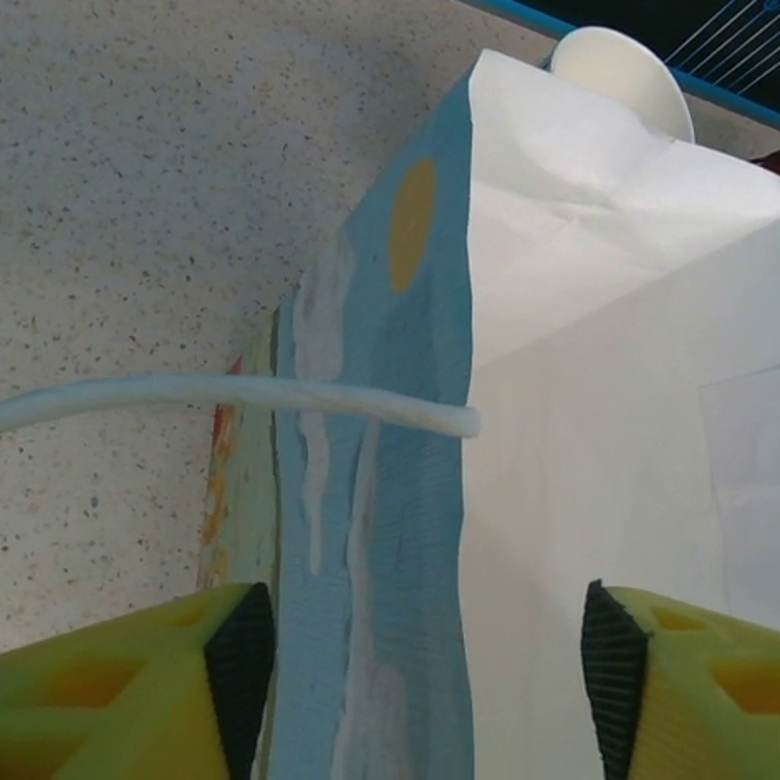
<question>If the cup were pushed farther away from the gripper in the camera view, which side of the gripper would it end up on, right or left?</question>
<answer>right</answer>
<question>Would tapping the cup from the right move it closer to the middle of the image?</question>
<answer>yes</answer>
